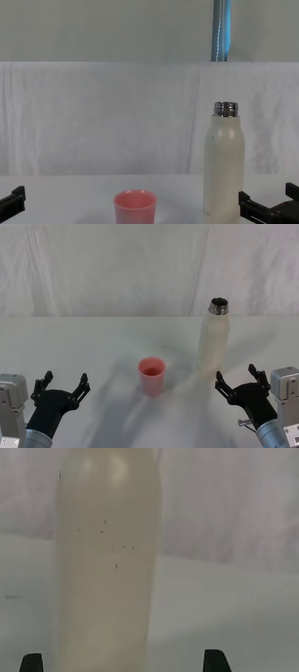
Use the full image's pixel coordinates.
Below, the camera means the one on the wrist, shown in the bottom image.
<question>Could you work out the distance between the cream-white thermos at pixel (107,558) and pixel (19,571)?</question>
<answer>Approximately 288 millimetres</answer>
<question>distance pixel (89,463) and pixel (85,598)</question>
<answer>Approximately 79 millimetres</answer>
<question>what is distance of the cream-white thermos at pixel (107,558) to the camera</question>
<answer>Approximately 223 millimetres</answer>
